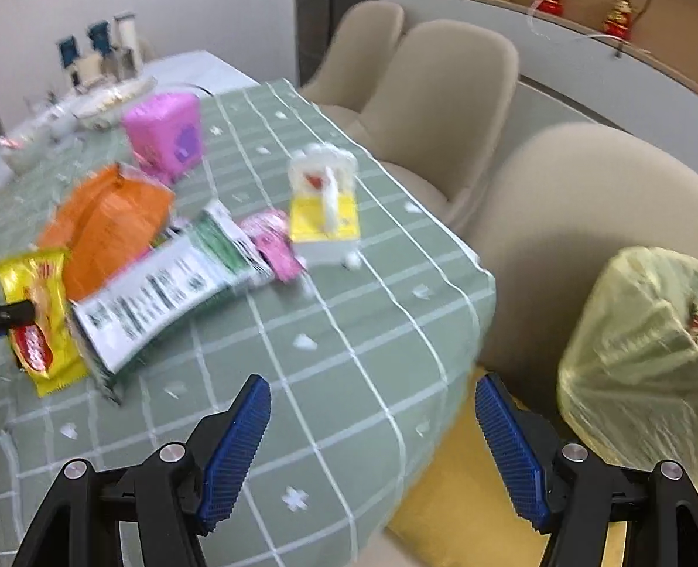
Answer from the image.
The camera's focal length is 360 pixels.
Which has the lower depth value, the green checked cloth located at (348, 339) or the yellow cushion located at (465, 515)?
the green checked cloth

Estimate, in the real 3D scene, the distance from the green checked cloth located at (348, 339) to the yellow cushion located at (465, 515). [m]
0.288m

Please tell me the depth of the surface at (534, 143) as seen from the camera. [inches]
12.3in

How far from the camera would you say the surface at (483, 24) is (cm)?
78.2cm

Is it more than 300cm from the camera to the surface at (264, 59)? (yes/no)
no

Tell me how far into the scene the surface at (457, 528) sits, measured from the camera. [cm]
34.4cm

